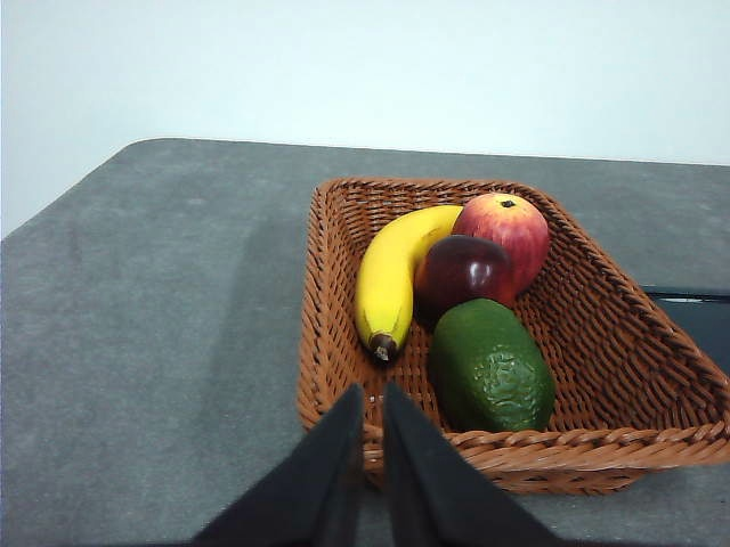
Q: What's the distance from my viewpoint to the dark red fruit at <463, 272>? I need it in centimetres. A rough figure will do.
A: Approximately 31cm.
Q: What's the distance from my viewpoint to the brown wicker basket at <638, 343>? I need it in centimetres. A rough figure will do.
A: Approximately 28cm.
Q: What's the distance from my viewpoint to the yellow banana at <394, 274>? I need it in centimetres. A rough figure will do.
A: Approximately 33cm.
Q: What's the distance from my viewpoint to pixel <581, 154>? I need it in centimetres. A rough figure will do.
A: Approximately 75cm.
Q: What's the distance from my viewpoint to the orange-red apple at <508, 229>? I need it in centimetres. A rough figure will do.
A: Approximately 35cm.
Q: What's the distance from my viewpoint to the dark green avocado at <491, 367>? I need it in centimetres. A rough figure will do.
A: Approximately 24cm.
